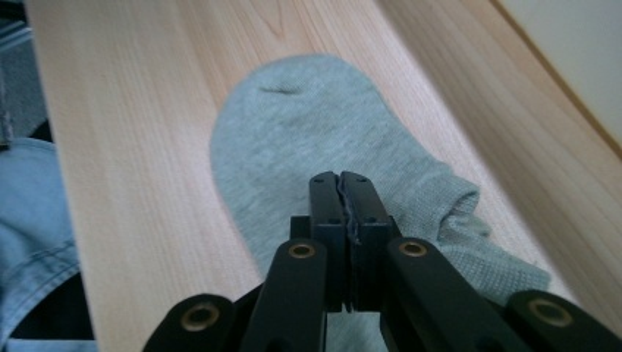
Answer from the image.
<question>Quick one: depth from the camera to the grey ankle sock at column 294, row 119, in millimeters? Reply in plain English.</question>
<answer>The grey ankle sock at column 294, row 119 lies at roughly 135 mm from the camera.</answer>
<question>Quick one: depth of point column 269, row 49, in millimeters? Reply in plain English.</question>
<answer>Point column 269, row 49 lies at roughly 155 mm from the camera.</answer>
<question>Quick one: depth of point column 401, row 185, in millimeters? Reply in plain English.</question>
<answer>Point column 401, row 185 lies at roughly 106 mm from the camera.</answer>
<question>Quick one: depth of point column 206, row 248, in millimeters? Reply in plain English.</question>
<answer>Point column 206, row 248 lies at roughly 135 mm from the camera.</answer>
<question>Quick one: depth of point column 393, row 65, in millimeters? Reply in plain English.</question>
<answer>Point column 393, row 65 lies at roughly 143 mm from the camera.</answer>
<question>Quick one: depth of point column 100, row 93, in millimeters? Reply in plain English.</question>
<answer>Point column 100, row 93 lies at roughly 164 mm from the camera.</answer>
